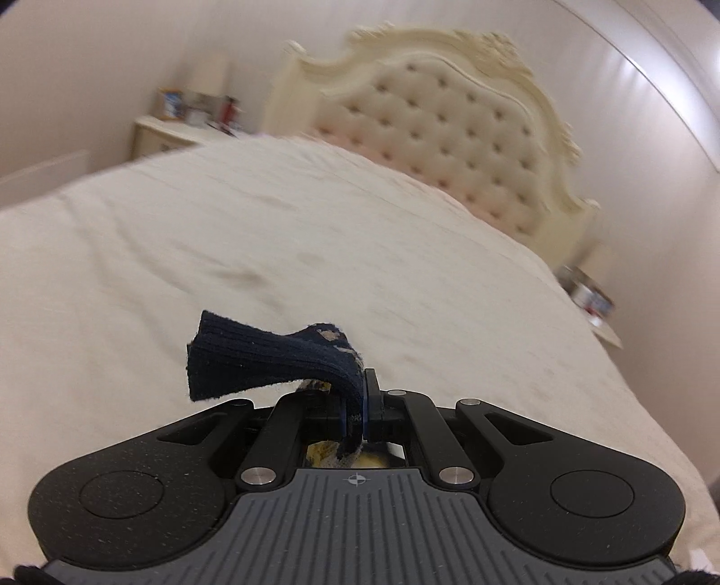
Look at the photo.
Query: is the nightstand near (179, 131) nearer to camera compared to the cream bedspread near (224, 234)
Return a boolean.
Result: false
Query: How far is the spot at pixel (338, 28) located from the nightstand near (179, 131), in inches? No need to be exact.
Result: roughly 32 in
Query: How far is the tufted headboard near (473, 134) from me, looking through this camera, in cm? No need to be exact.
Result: roughly 118 cm
